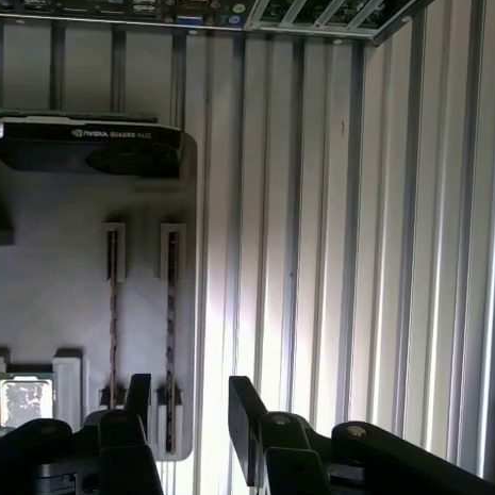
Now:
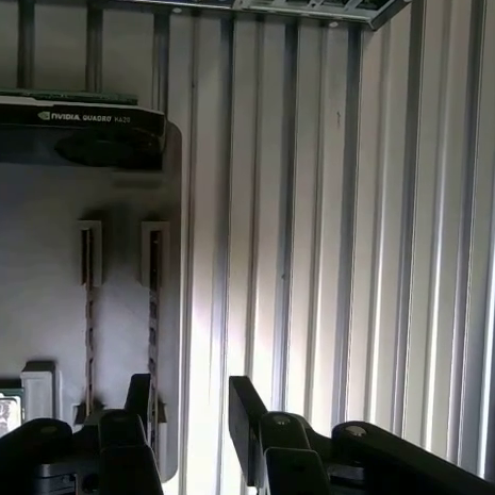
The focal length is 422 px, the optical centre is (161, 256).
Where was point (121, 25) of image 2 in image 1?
[143, 45]
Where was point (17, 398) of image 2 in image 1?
[49, 381]
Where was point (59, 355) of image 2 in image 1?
[86, 343]
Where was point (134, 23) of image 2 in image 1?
[154, 44]
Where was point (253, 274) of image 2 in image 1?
[263, 272]
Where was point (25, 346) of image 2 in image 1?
[55, 335]
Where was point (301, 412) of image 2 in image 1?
[307, 404]
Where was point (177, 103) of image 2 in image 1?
[193, 116]
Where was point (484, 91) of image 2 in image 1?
[483, 100]
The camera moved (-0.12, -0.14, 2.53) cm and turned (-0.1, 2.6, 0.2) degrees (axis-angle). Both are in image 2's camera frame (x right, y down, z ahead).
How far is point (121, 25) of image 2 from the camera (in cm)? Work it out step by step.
Same point in image 1: (143, 45)
Lens distortion: small
Corrected for the turn = (143, 45) rotated by (0.1, -2.6, -0.2) degrees = (123, 44)
Shift in y = 44 − 25 = 19 px
Pixels from centre = 44 − 256 = -212 px
Depth = (focal length × move down − pixels from centre × move ahead) ÷ shift = (422 × (-0.14) − (-212) × 2.53) ÷ 19 = (-59.08 − (-536.36)) ÷ 19 = 477.28 ÷ 19 = 25.1 cm
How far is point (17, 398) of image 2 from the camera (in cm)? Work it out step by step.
Same point in image 1: (49, 381)
Lens distortion: small
Corrected for the turn = (49, 381) rotated by (0.1, -2.6, -0.2) degrees = (29, 382)
Shift in y = 382 − 398 = -16 px
Pixels from centre = 382 − 256 = 126 px
Depth = (focal length × move down − pixels from centre × move ahead) ÷ shift = (422 × (-0.14) − 126 × 2.53) ÷ (-16) = (-59.08 − 318.78) ÷ (-16) = -377.86 ÷ (-16) = 23.6 cm
